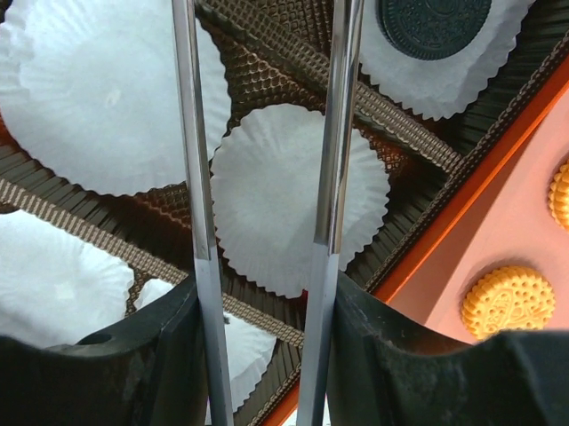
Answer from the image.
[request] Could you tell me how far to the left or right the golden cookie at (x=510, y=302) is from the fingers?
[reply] Right by 12.8 cm
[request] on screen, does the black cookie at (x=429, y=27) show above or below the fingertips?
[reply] Above
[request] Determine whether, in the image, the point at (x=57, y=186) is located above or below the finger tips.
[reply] Above
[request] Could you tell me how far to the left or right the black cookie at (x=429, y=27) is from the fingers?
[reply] Right by 6.9 cm
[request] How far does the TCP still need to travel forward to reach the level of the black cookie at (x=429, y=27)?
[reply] Around 8.5 cm
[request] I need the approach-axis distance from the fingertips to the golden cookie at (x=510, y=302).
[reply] Around 1.3 cm
